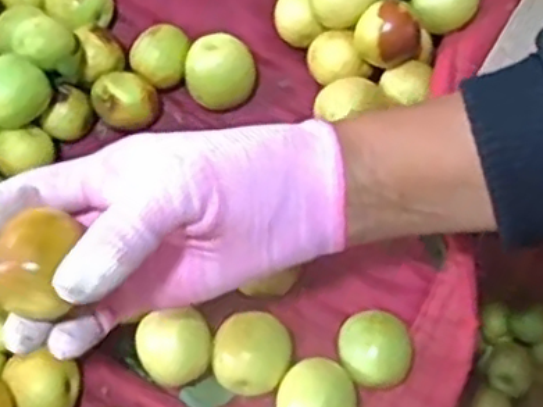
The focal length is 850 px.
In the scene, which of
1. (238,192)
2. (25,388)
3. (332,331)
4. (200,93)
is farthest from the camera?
(200,93)

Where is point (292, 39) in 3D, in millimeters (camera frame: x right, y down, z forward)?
(13, -104, 538)

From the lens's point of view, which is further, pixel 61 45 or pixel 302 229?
pixel 61 45

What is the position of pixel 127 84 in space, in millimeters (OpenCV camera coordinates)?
(-87, -72, 515)

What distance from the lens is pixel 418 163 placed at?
1.190 feet

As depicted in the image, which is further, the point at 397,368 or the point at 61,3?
the point at 61,3

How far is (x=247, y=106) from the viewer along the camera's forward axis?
0.54 metres

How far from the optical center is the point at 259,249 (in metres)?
0.37

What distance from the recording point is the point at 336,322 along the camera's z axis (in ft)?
1.52

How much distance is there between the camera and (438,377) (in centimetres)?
43.7

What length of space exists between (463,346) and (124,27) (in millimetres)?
303

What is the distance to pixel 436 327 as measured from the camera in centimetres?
45.1

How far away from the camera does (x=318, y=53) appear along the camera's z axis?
519 millimetres

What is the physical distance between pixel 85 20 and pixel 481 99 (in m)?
0.28

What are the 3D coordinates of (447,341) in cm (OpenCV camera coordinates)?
(9.2, 7.2, 44.2)

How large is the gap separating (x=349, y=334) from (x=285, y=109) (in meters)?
0.17

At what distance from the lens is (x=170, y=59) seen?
53.3 centimetres

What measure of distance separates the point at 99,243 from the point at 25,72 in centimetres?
20.2

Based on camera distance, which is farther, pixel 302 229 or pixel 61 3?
pixel 61 3

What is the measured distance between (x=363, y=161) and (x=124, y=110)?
199 millimetres

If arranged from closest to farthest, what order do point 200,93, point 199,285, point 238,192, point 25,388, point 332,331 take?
point 238,192, point 199,285, point 25,388, point 332,331, point 200,93

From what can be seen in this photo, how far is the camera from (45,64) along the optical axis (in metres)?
0.50

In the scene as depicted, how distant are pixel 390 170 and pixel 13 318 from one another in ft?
0.56
